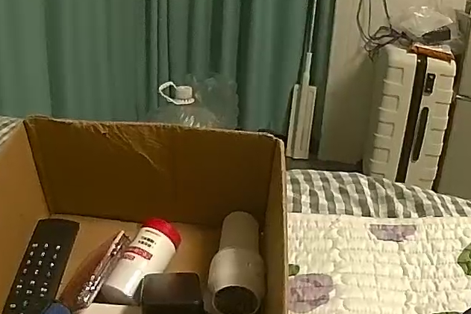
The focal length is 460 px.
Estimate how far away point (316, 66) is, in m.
2.126
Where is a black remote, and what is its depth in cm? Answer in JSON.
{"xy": [41, 268], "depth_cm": 33.9}
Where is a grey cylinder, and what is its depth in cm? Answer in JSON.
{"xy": [237, 270], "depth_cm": 32.3}
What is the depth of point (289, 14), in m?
2.080
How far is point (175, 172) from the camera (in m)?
0.381
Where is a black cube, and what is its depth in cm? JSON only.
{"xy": [174, 307], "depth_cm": 28.2}
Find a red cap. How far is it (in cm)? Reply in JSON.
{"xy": [163, 229], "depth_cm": 36.7}
